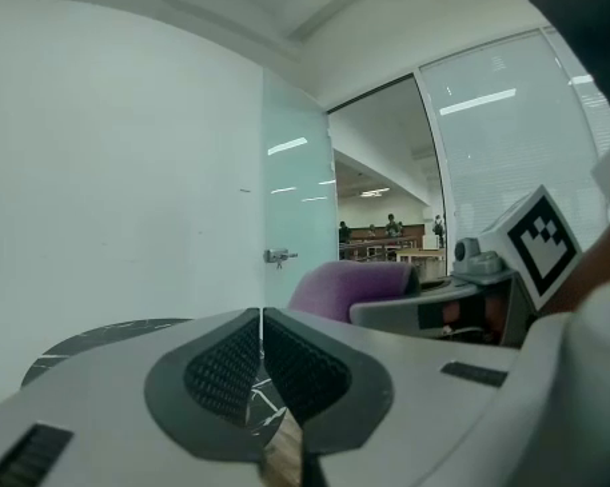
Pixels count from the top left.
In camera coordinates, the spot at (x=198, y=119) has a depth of 36 inches.
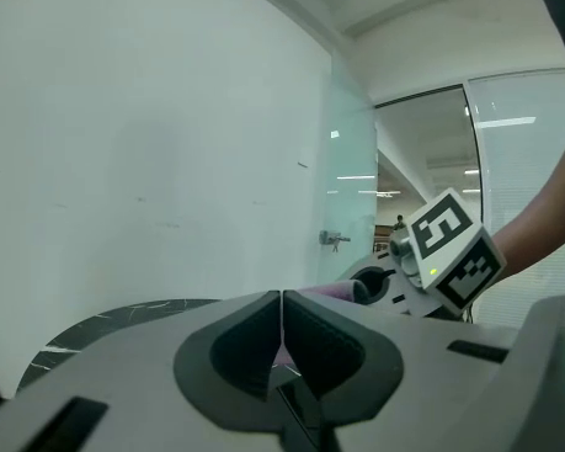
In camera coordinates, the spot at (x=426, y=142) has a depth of 110 inches.
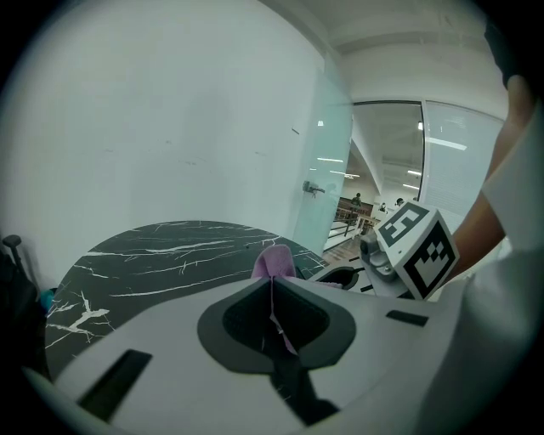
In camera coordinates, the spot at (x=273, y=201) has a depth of 36 inches.
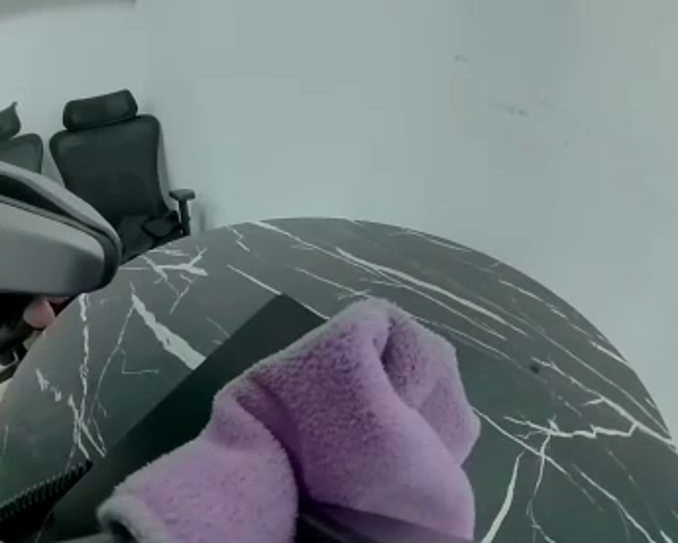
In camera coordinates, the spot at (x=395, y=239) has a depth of 24 inches.
